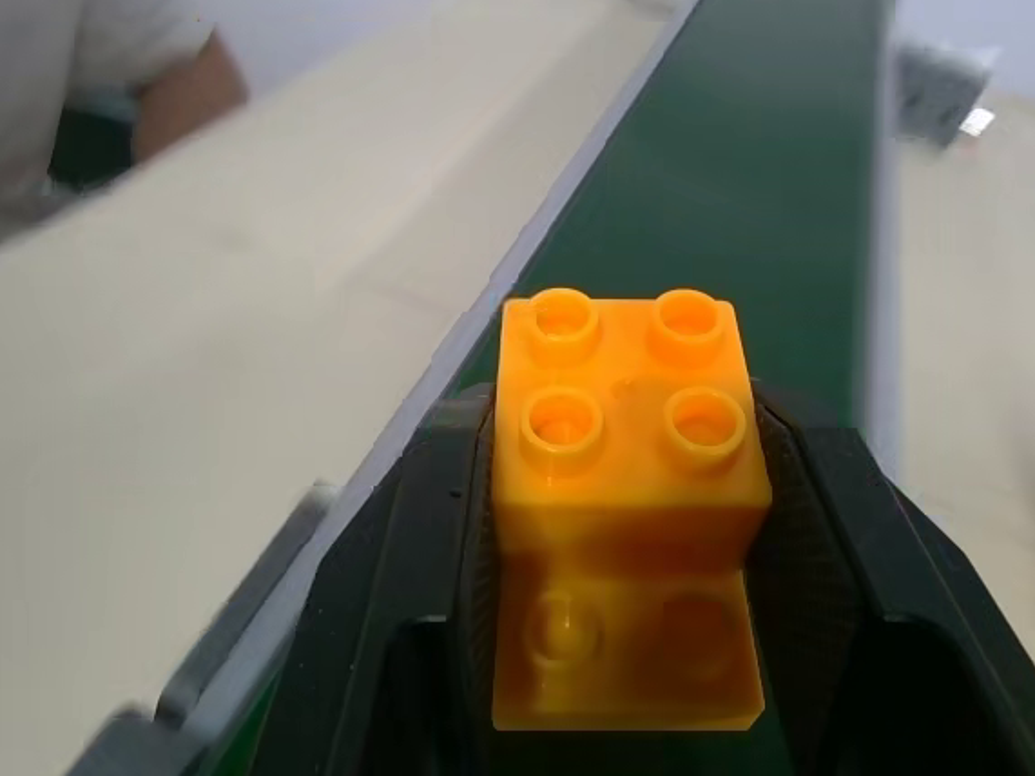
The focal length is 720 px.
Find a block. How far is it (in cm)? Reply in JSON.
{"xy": [633, 483], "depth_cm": 7.8}
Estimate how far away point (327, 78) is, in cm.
38.0
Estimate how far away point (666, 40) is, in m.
0.268
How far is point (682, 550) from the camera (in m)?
0.080
